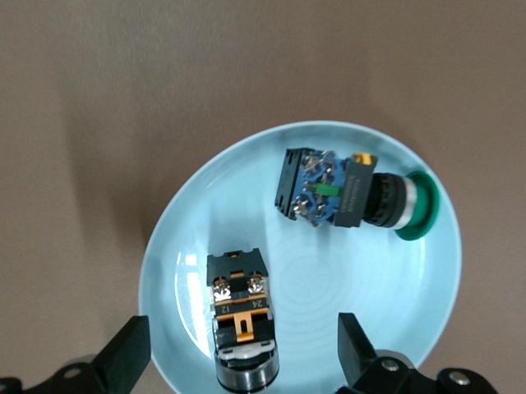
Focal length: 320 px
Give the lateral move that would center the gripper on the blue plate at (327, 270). Approximately 4.8 cm right.
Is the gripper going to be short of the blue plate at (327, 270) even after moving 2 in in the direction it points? no
